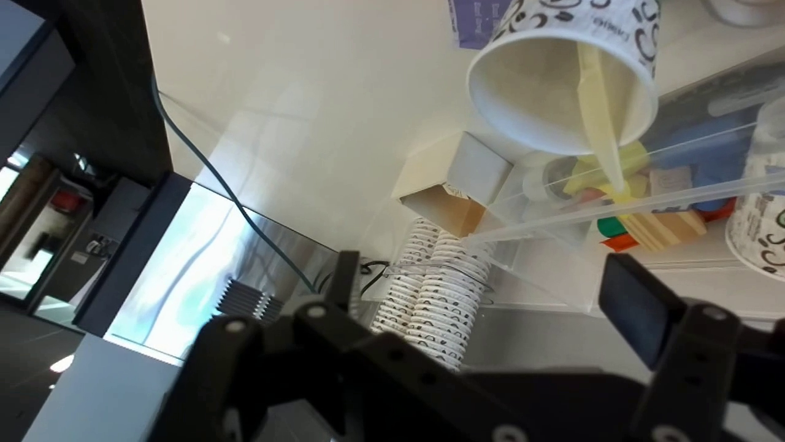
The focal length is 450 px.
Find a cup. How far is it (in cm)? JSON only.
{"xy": [524, 69], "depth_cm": 25.2}
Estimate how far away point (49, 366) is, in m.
4.864
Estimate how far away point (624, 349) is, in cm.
48.1
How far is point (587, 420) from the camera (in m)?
0.082
